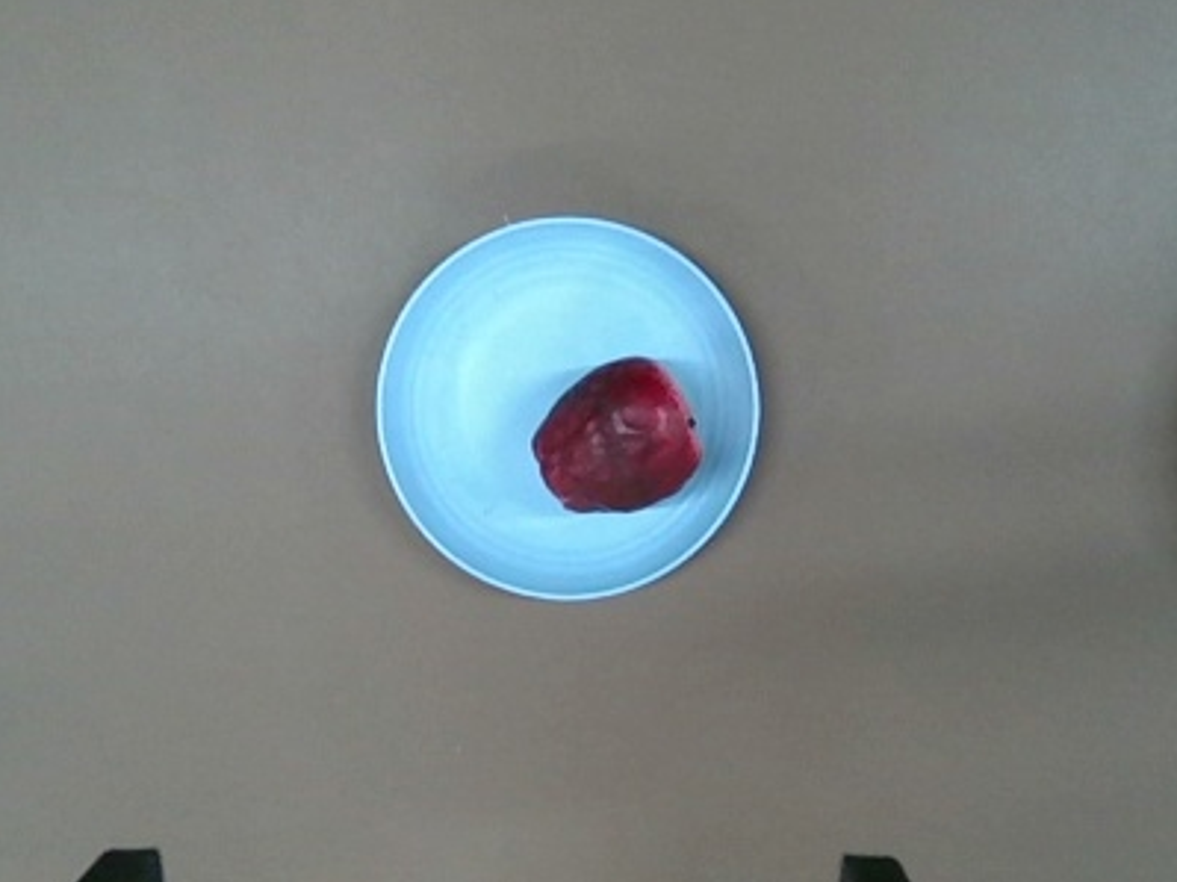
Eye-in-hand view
Is the dark red apple at (x=617, y=449)'s width under 200 millimetres? True or false? -> true
Please work out how wide the light blue round plate is. -> 199 millimetres or so.
distance camera the dark red apple at (x=617, y=449) -> About 563 millimetres.
